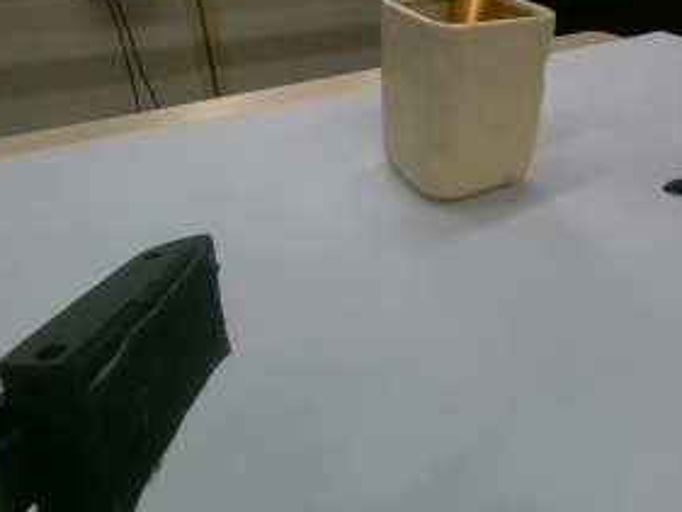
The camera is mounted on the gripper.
Operator: Is there more horizontal room between the cream square cup and the right edge of the photo than between it and the left edge?
Robot: no
Operator: If the camera pans steadily, which direction, left or right, keeps the cream square cup in view the longest?
Robot: right
